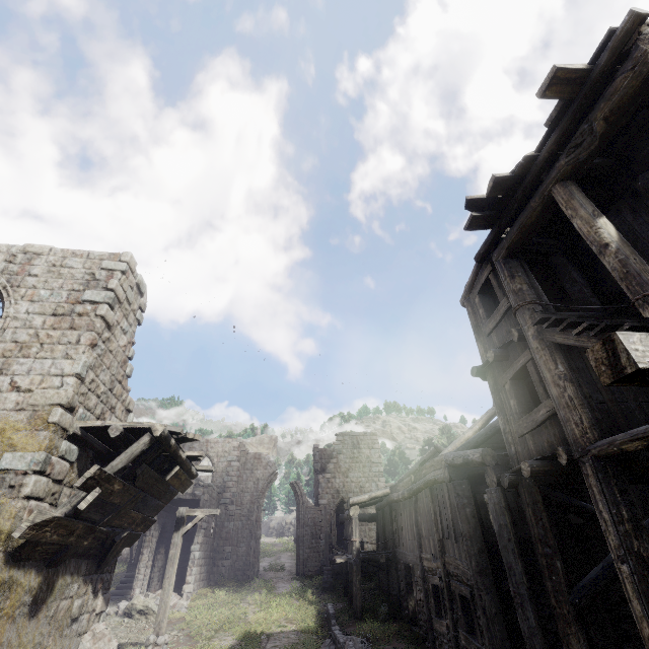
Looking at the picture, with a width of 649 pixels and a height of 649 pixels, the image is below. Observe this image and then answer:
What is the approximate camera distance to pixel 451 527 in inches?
393

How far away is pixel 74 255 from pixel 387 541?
61.6 feet

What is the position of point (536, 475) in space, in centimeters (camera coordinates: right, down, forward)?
(441, 313, 674)

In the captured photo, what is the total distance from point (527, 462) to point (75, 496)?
31.0ft

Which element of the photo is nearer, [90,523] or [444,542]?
[90,523]

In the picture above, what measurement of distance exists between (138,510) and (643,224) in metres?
14.5

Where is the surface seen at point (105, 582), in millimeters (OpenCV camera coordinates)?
(-6408, 7568, 9516)

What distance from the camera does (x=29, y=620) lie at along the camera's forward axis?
6.40m

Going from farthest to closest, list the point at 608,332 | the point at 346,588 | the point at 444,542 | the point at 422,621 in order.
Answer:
the point at 346,588
the point at 422,621
the point at 444,542
the point at 608,332

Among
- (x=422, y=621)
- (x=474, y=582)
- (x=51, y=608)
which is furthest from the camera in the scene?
(x=422, y=621)

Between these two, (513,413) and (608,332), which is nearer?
(608,332)

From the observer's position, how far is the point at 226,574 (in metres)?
24.4

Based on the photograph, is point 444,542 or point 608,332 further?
point 444,542

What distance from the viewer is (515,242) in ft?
26.1

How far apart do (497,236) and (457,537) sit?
29.0 feet

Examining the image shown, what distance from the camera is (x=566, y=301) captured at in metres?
10.7

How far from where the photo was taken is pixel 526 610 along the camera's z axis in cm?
656

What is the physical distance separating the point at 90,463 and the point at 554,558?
10.9m

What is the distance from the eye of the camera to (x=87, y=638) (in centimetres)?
850

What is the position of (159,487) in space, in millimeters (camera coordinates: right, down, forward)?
(-4796, 4737, 9445)

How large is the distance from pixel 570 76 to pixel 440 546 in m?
12.9

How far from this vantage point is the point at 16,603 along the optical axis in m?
6.03

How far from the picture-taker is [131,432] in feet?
26.0
